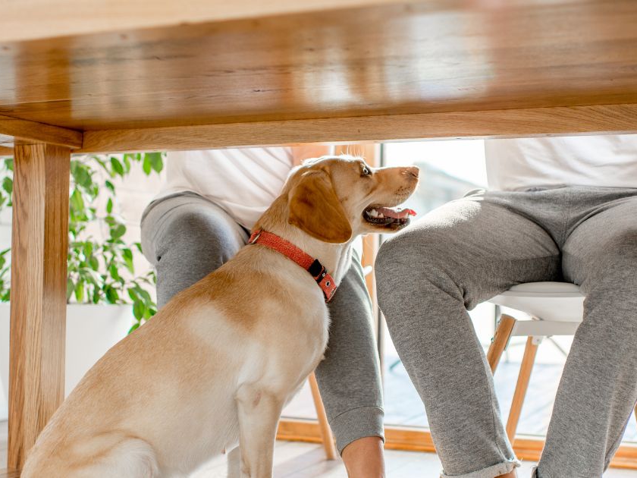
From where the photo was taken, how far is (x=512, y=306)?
6.05 ft

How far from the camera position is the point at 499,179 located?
189cm

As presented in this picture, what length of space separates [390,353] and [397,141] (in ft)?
8.33

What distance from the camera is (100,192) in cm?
358

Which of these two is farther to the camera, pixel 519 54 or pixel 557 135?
pixel 557 135

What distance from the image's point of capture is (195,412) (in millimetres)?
1374

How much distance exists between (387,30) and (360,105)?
56cm

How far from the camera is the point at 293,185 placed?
165 centimetres

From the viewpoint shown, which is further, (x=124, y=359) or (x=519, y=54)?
(x=124, y=359)

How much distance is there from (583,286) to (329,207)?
51cm

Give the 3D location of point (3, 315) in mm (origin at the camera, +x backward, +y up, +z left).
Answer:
(-2602, -254, 1049)

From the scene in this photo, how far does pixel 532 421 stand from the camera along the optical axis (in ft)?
10.0

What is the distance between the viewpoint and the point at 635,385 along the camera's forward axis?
4.05 feet

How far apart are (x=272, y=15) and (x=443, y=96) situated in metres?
0.63

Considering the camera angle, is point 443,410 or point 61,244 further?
point 61,244

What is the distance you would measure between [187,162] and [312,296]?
27.0 inches

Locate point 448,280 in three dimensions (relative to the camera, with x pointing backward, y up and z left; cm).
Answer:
(-143, -8, -24)

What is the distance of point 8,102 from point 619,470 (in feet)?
6.90

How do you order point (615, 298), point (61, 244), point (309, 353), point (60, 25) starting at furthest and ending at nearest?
1. point (61, 244)
2. point (309, 353)
3. point (615, 298)
4. point (60, 25)

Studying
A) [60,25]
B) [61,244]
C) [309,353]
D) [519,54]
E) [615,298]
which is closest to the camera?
[60,25]

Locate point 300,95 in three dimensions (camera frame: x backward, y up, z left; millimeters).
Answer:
(-1338, 249, 31)

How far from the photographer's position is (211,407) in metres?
1.39

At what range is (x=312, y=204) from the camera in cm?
151
